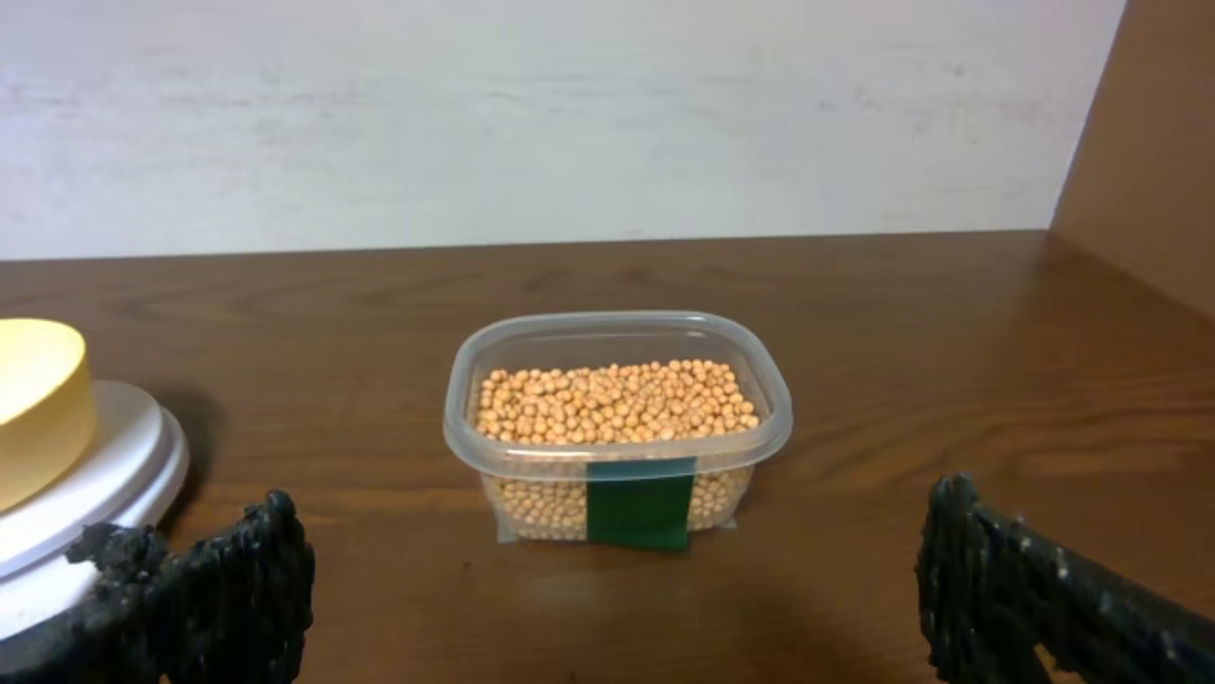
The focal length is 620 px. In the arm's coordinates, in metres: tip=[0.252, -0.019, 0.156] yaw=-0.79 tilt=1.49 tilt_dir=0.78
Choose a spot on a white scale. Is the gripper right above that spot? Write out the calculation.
White scale: pixel (120, 485)
Where the gripper would land: below the picture
Gap right in the picture ≈ -0.226 m
Gap up in the picture ≈ 0.147 m
Picture right, in the arm's axes = (cos(yaw), sin(yaw)) = (cos(-0.79), sin(-0.79)) = (0.704, -0.710)
Picture up, in the arm's axes = (-sin(yaw), cos(yaw)) = (0.710, 0.704)
Move = gap right · picture right + gap up · picture up = -0.226 · (0.704, -0.710) + 0.147 · (0.710, 0.704) = (-0.055, 0.264) m
Goal = tip + move = (0.252, -0.019) + (-0.055, 0.264) = (0.197, 0.245) m
Distance to move = √((-0.055)² + 0.264²) = 0.270 m
Lined up (within 0.02 m)? 0.270 ≥ 0.02, so no
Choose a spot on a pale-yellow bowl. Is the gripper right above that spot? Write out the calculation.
Pale-yellow bowl: pixel (48, 411)
Where the gripper would land: below the picture
Gap right in the picture ≈ -0.242 m
Gap up in the picture ≈ 0.148 m
Picture right, in the arm's axes = (cos(yaw), sin(yaw)) = (cos(-0.79), sin(-0.79)) = (0.704, -0.710)
Picture up, in the arm's axes = (-sin(yaw), cos(yaw)) = (0.710, 0.704)
Move = gap right · picture right + gap up · picture up = -0.242 · (0.704, -0.710) + 0.148 · (0.710, 0.704) = (-0.065, 0.276) m
Goal = tip + move = (0.252, -0.019) + (-0.065, 0.276) = (0.187, 0.257) m
Distance to move = √((-0.065)² + 0.276²) = 0.284 m
Lined up (within 0.02 m)? 0.284 ≥ 0.02, so no
